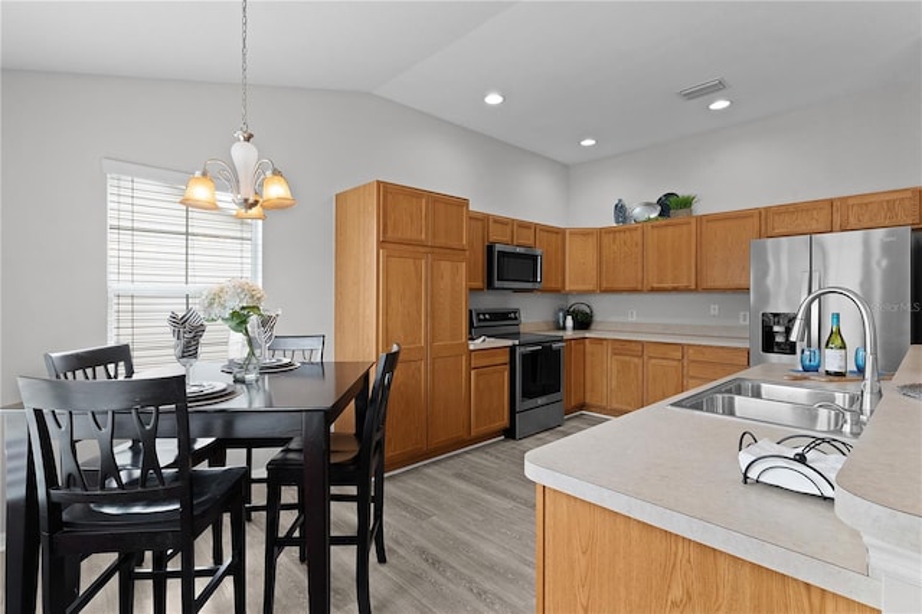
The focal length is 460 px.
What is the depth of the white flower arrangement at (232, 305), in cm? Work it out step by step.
Endpoints: (200, 304), (262, 304)
Physical size ≈ 27.1 cm
Size in the image = 262 − 200 = 62 px
Depth = focal length × physical size ÷ size in the image = 460 × 27.1 ÷ 62 = 201.1 cm
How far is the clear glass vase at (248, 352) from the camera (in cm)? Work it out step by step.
Endpoints: (251, 314), (251, 382)
Physical size ≈ 32.9 cm
Size in the image = 382 − 314 = 68 px
Depth = focal length × physical size ÷ size in the image = 460 × 32.9 ÷ 68 = 222.6 cm
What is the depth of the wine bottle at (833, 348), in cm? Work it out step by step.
Endpoints: (835, 312), (835, 376)
Physical size ≈ 28.5 cm
Size in the image = 376 − 312 = 64 px
Depth = focal length × physical size ÷ size in the image = 460 × 28.5 ÷ 64 = 204.8 cm
